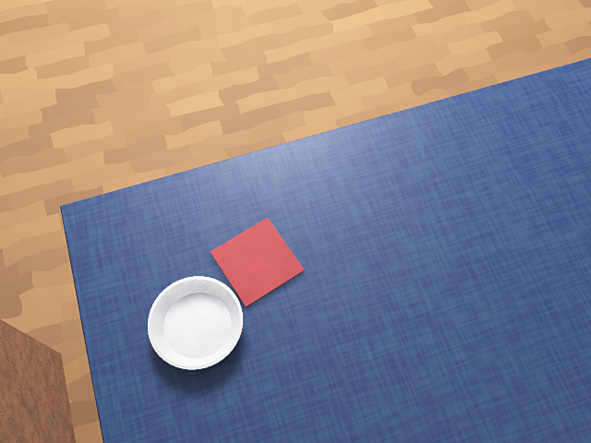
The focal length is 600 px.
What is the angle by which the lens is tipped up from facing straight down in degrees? About 24 degrees
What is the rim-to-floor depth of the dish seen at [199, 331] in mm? About 18 mm
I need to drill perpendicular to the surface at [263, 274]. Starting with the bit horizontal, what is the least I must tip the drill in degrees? About 90 degrees
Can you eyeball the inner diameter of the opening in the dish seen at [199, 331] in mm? About 117 mm
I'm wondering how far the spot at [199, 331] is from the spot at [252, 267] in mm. About 115 mm
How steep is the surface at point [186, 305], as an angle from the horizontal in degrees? About 0 degrees
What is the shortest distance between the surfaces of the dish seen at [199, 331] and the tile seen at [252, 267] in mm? About 14 mm
